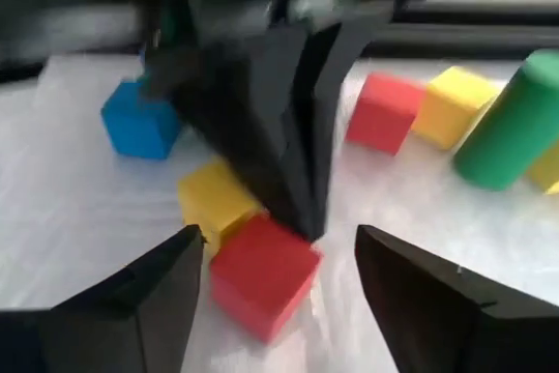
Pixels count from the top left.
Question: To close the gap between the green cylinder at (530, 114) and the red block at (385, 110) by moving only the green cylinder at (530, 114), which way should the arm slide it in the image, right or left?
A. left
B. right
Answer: A

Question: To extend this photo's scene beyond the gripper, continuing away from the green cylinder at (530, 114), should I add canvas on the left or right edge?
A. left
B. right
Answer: A

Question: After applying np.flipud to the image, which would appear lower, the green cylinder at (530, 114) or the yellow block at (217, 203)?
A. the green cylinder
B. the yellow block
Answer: A

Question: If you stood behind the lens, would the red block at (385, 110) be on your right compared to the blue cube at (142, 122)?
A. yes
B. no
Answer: A

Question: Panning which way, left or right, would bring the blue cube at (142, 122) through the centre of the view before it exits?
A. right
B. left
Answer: B

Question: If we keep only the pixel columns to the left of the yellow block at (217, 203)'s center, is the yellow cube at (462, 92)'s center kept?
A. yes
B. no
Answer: B

